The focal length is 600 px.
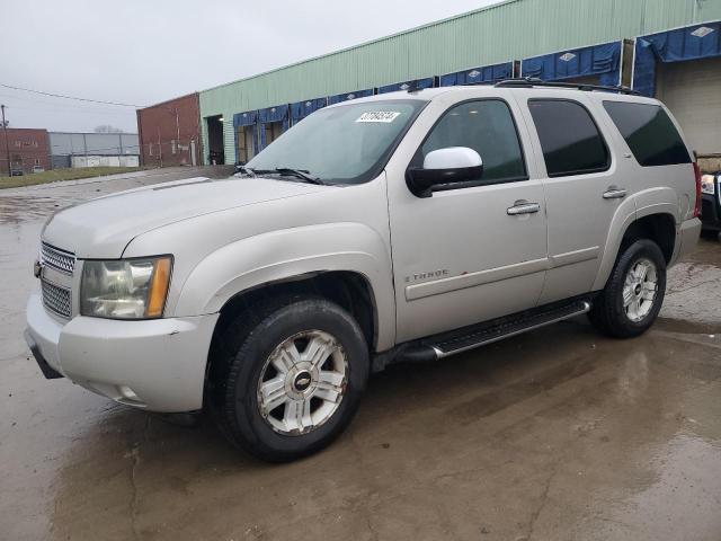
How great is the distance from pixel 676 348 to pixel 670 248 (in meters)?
0.86

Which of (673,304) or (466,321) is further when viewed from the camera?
(673,304)

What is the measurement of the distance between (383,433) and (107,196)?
6.78 feet

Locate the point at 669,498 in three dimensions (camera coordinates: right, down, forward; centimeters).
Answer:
(135, 100, 262)

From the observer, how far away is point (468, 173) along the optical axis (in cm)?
312

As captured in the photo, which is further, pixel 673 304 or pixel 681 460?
pixel 673 304

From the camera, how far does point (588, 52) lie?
16922mm

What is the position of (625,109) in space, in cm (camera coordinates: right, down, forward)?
(204, -123, 461)

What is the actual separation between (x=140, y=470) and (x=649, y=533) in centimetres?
231

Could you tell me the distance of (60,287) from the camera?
9.33ft

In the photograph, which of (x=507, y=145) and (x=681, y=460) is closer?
(x=681, y=460)

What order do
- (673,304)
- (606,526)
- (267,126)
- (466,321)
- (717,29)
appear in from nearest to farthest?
(606,526)
(466,321)
(673,304)
(717,29)
(267,126)

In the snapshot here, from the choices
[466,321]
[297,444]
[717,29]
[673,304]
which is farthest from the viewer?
[717,29]

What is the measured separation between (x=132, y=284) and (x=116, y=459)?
1109mm

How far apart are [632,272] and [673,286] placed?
7.31 feet

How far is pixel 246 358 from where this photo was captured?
2.67 meters

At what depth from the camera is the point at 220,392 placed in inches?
108

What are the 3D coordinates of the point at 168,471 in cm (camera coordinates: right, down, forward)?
(-94, 99, 295)

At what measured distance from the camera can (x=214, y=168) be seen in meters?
31.5

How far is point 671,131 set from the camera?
493 centimetres

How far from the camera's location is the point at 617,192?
4258 mm

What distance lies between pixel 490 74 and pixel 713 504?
19.0 m

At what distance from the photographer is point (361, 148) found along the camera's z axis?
342 cm
